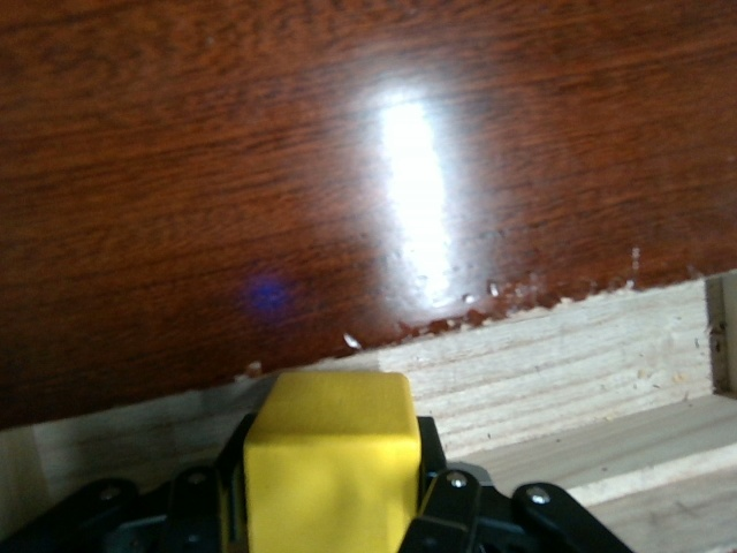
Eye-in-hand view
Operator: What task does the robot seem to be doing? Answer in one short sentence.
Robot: The gripper seems to be moving a yellow block into or out of a wooden drawer or compartment.
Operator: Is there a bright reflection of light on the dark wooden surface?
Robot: Yes, there is.
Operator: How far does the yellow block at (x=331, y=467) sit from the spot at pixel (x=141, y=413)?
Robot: 3.6 inches
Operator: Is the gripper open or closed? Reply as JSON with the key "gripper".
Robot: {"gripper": "closed on an object"}
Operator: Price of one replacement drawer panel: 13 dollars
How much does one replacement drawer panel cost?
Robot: 13 dollars
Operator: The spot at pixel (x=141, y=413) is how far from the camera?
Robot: 6.8 inches
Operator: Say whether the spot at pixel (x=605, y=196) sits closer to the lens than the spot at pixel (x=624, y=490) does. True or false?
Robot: true
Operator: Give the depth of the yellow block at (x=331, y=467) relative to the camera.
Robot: 4.9 inches
